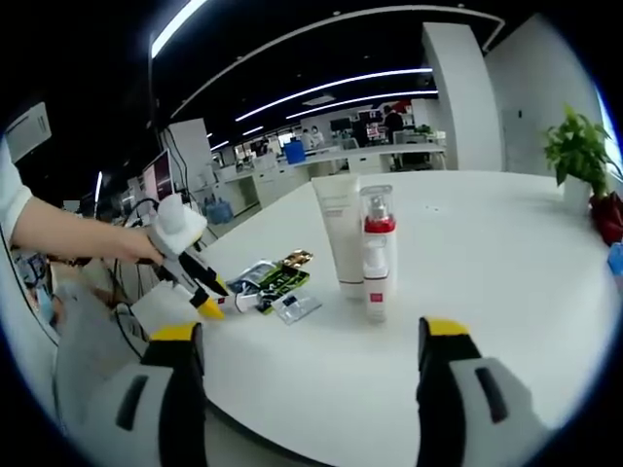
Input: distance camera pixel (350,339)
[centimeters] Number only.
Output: 23.3
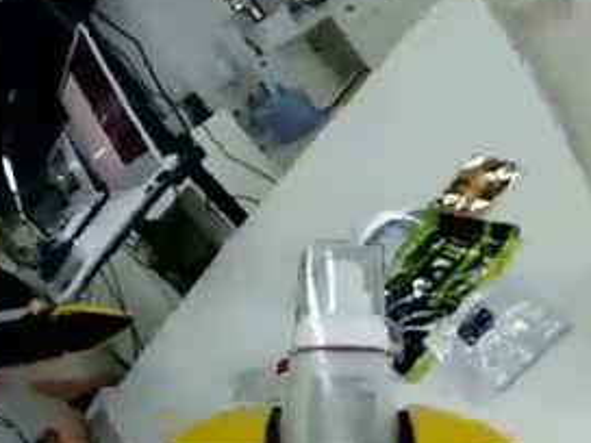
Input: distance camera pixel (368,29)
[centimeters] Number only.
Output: 276.1
